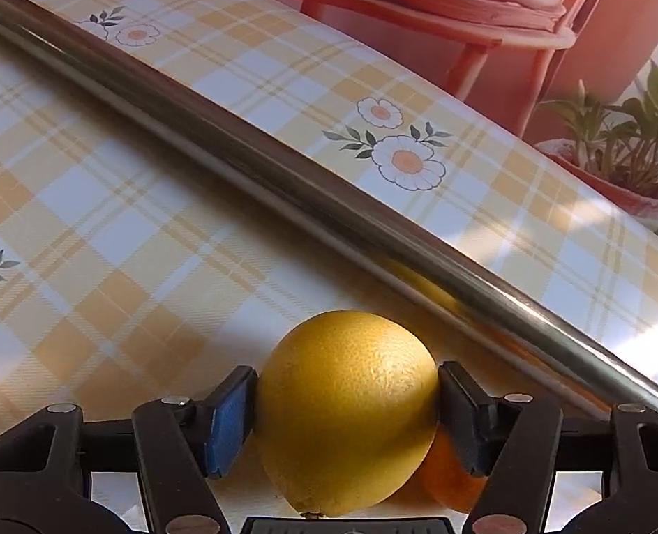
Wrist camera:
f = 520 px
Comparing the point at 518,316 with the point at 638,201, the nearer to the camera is the point at 518,316.
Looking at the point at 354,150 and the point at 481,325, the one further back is the point at 354,150.
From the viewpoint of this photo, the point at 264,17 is 32.1 cm away.
